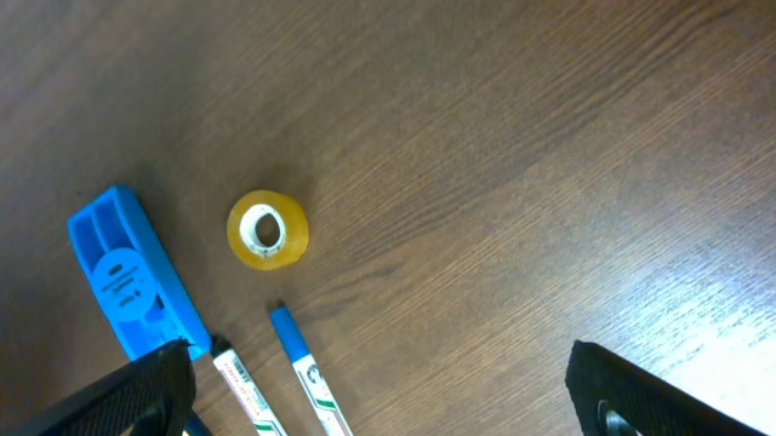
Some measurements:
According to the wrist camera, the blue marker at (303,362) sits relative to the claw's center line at thirteen centimetres down.
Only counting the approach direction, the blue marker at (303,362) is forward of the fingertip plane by thirteen centimetres.
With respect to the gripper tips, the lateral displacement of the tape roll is nine centimetres left.
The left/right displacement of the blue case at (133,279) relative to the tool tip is eighteen centimetres left.
